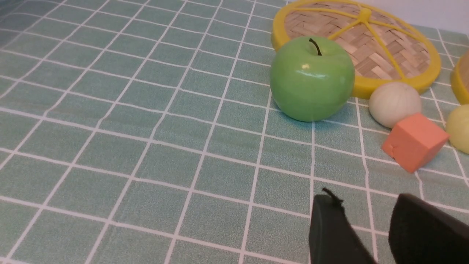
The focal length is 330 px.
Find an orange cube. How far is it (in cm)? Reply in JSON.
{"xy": [414, 141], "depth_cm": 28.6}
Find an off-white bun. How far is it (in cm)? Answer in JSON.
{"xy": [394, 103], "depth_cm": 32.2}
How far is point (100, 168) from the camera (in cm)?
25.8
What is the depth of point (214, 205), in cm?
24.9
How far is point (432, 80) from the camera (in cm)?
38.9
